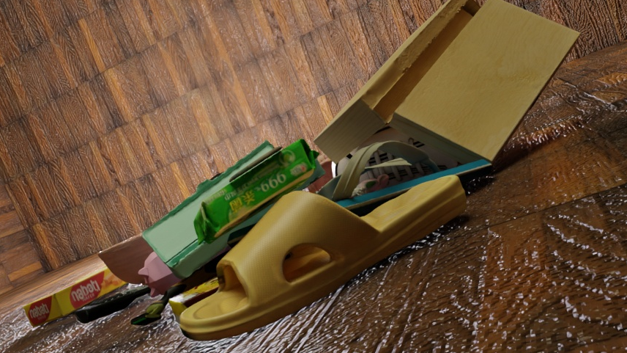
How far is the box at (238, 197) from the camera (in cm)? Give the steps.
Opposite edges: (159, 259), (307, 143)
Physical size across the view ~ 20.3 cm
Size in pixels = sqrt((307 - 159)**2 + (259 - 143)**2) = 188 px
Focal length ~ 670 px
Depth = focal length * physical size / size in pixels = 670 * 20.3 / 188 = 72.3 cm
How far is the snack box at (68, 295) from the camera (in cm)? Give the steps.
Opposite edges: (27, 319), (117, 277)
Physical size across the view ~ 16.9 cm
Size in pixels = sqrt((117 - 27)**2 + (319 - 277)**2) = 99 px
Depth = focal length * physical size / size in pixels = 670 * 16.9 / 99 = 114.4 cm
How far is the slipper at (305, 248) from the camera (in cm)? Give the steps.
Opposite edges: (188, 337), (457, 176)
Physical size across the view ~ 24.9 cm
Size in pixels = sqrt((457 - 188)**2 + (337 - 176)**2) = 313 px
Depth = focal length * physical size / size in pixels = 670 * 24.9 / 313 = 53.3 cm
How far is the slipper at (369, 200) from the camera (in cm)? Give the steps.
Opposite edges: (230, 246), (488, 163)
Physical size across the view ~ 26.9 cm
Size in pixels = sqrt((488 - 230)**2 + (246 - 163)**2) = 271 px
Depth = focal length * physical size / size in pixels = 670 * 26.9 / 271 = 66.5 cm
